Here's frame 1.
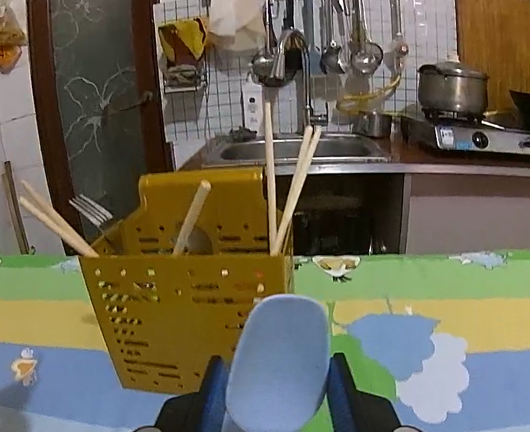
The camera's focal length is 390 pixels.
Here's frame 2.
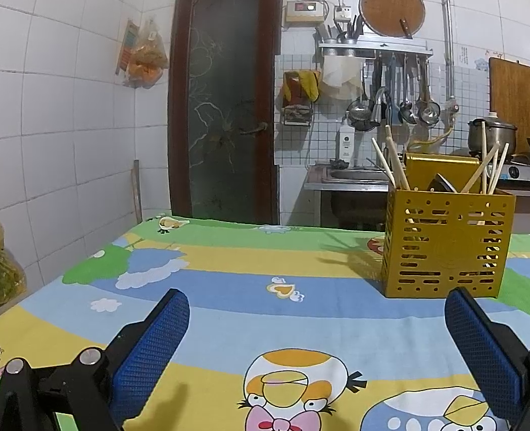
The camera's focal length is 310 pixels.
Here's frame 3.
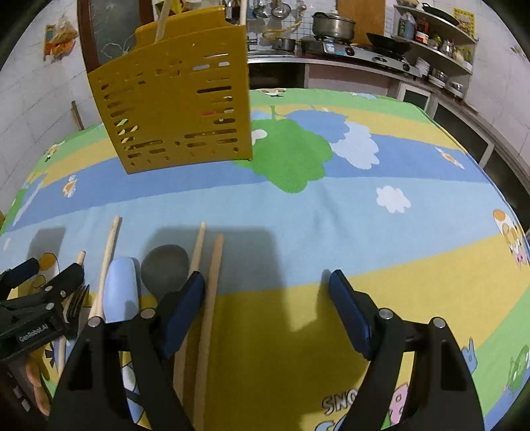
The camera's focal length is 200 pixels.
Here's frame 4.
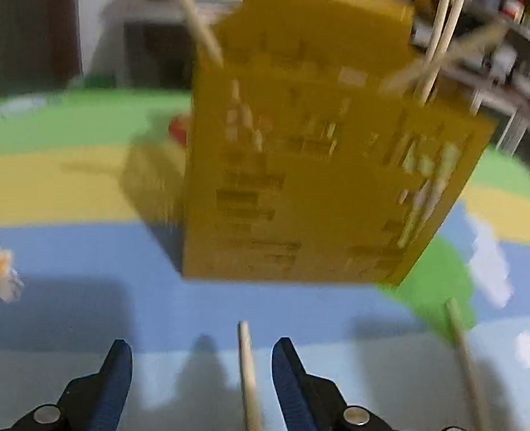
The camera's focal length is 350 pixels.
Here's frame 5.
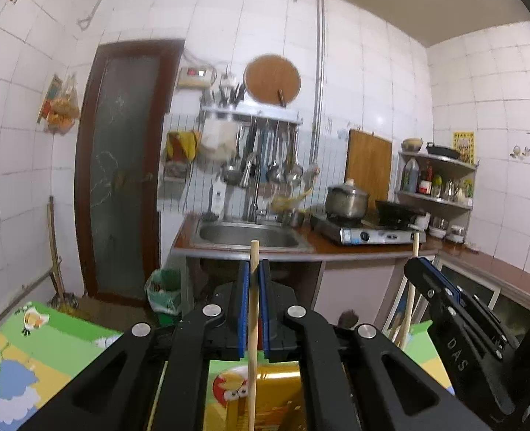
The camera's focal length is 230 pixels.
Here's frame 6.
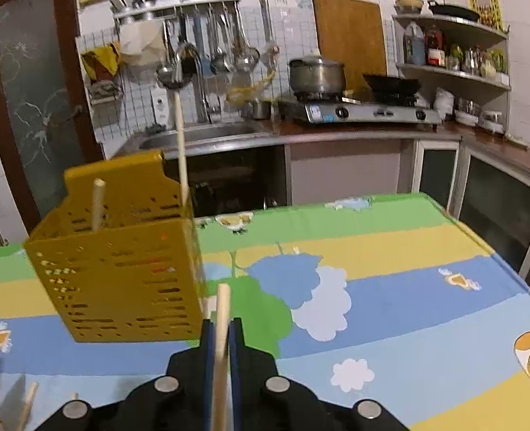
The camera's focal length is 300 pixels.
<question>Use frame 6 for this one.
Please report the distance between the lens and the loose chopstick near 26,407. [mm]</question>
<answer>The camera is separated from the loose chopstick near 26,407 by 166mm.</answer>
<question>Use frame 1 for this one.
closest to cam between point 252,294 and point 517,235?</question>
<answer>Point 252,294 and point 517,235 differ in depth, and the closer of them is point 252,294.</answer>
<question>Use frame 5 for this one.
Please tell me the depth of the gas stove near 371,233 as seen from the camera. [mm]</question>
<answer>The range from the camera to the gas stove near 371,233 is 1056mm.</answer>
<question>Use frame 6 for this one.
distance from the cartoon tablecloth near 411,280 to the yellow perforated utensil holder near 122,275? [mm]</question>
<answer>The distance of the cartoon tablecloth near 411,280 from the yellow perforated utensil holder near 122,275 is about 322mm.</answer>
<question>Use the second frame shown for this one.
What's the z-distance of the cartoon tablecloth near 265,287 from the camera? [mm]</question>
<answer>The camera is separated from the cartoon tablecloth near 265,287 by 382mm.</answer>
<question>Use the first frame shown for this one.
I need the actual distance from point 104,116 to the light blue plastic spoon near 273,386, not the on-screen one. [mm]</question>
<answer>Point 104,116 and the light blue plastic spoon near 273,386 sit about 1677mm from each other.</answer>
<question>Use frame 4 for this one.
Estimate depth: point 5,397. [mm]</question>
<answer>Seen from the camera, point 5,397 lies at a depth of 121mm.</answer>
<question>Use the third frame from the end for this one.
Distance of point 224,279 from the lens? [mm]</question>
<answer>From the lens, point 224,279 is about 205mm away.</answer>
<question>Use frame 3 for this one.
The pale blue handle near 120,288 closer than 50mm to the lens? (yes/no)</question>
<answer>no</answer>
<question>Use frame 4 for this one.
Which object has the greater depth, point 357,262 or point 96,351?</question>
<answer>Ranking point 357,262 and point 96,351 by depth, the farther comes out as point 357,262.</answer>
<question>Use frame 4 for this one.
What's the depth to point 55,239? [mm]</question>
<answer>The distance from the camera to point 55,239 comes out to 199mm.</answer>
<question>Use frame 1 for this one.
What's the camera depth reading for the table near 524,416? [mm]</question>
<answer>The depth at the table near 524,416 is 225mm.</answer>
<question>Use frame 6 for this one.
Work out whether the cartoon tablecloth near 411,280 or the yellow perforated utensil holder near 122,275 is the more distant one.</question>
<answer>Comparing how far the cartoon tablecloth near 411,280 and the yellow perforated utensil holder near 122,275 are from the camera, the farther is the cartoon tablecloth.</answer>
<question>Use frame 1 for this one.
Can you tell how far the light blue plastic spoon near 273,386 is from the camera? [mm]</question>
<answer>Looking through the camera, the light blue plastic spoon near 273,386 is about 109mm away.</answer>
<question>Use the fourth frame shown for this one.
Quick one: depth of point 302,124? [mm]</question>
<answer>The depth of point 302,124 is 143mm.</answer>
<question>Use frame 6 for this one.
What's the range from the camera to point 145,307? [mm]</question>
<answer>The z-distance from the camera to point 145,307 is 241mm.</answer>
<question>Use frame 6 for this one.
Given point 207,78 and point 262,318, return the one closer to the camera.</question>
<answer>Checking point 207,78 against point 262,318, the one with less depth is point 262,318.</answer>
